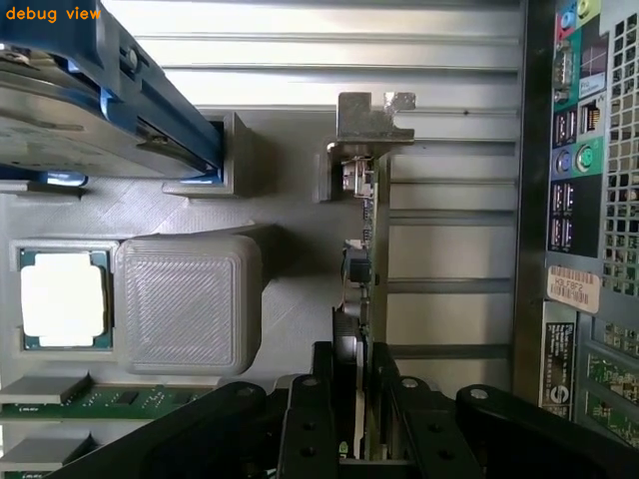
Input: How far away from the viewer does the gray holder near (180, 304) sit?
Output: 0.077 metres
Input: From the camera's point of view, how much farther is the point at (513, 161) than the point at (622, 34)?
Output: 0.065 metres
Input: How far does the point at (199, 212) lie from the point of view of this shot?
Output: 0.216 metres
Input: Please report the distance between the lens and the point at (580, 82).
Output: 0.181 metres
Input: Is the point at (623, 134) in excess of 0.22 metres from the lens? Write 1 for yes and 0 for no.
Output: 0
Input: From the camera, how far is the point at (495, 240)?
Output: 0.225 metres
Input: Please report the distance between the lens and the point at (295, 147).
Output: 0.216 metres
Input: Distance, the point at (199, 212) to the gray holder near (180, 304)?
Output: 0.147 metres
